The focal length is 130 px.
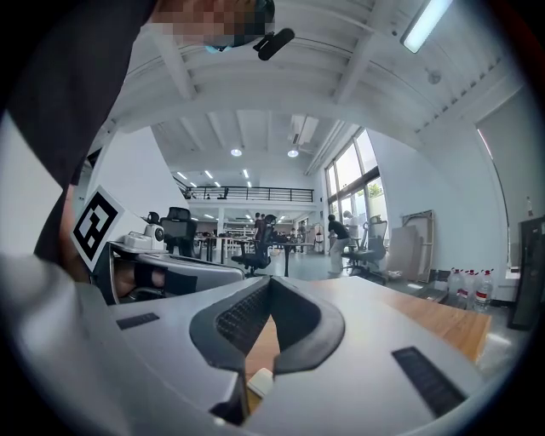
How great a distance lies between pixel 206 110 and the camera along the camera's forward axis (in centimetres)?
124.4

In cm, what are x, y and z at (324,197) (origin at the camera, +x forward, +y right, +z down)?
(582.5, 245.2, -85.4)

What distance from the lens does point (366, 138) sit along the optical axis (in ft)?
10.382

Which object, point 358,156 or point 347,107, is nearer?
point 347,107

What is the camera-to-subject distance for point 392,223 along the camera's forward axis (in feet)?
7.304

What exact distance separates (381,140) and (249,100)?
3.297 meters

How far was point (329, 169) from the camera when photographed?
5.904 meters

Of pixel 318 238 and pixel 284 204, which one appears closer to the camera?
pixel 318 238

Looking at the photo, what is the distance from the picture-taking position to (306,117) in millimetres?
3836

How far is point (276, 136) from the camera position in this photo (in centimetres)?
535.1

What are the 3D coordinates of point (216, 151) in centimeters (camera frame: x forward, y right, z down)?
(630.6, -312.8, -358.2)

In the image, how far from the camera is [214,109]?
49.16 inches

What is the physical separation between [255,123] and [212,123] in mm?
1900

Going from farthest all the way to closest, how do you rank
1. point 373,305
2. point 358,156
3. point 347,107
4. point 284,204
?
point 284,204 > point 358,156 > point 347,107 > point 373,305

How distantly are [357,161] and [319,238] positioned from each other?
352.3 centimetres

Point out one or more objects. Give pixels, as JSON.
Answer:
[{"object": "white block", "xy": [260, 381]}]

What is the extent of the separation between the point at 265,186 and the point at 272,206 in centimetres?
114.4

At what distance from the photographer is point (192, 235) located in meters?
1.486
